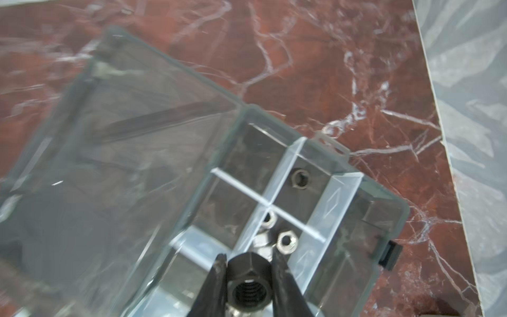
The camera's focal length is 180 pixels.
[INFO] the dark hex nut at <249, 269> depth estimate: 3.1 inches
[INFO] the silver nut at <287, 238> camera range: 8.7 inches
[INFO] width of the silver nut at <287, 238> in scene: 1.0 inches
